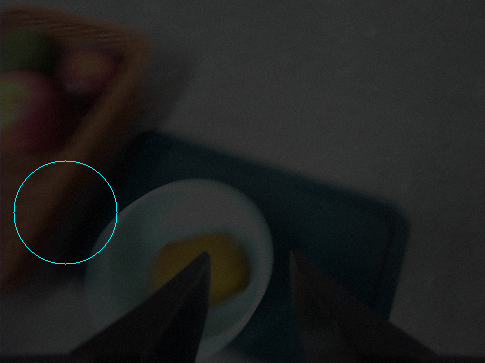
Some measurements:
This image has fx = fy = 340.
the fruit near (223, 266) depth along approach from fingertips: 4 inches
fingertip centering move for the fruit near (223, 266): Left 1 inch and down 3 inches
